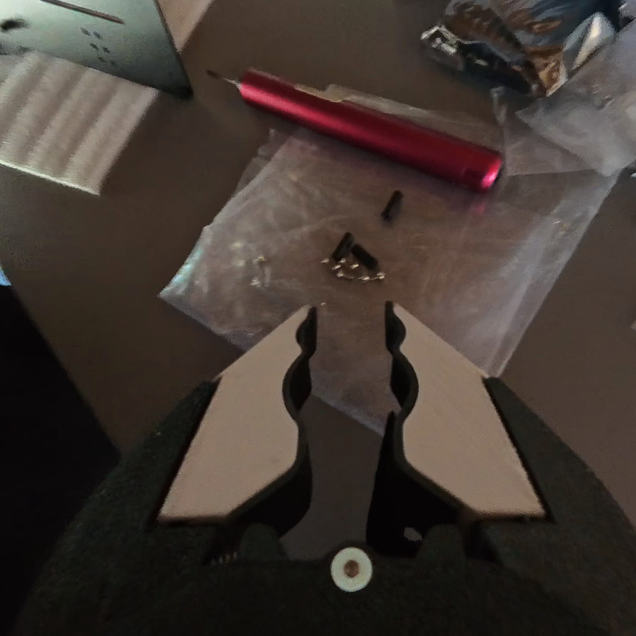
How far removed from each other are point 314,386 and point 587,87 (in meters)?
0.209

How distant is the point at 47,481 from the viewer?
18.9 cm

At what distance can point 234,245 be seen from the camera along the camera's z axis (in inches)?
8.54

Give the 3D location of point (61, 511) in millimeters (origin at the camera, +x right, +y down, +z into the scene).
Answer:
(-123, 96, 181)

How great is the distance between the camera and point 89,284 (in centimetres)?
23.9

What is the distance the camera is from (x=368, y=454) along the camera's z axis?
0.161 meters

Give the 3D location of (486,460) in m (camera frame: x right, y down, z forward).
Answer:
(0.035, 0.029, 0.066)

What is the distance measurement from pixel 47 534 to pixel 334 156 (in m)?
0.245

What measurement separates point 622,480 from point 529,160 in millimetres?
160

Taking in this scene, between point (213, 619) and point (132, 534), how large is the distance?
0.077 feet

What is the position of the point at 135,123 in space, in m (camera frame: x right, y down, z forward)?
(-0.122, -0.131, 0.271)

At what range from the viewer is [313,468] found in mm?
166

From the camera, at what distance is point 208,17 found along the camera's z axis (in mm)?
286

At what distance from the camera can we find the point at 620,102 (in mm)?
169

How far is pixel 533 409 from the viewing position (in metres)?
0.146

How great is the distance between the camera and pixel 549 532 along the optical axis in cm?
5.3

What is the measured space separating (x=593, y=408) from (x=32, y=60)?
44.7cm

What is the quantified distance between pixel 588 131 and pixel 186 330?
236mm
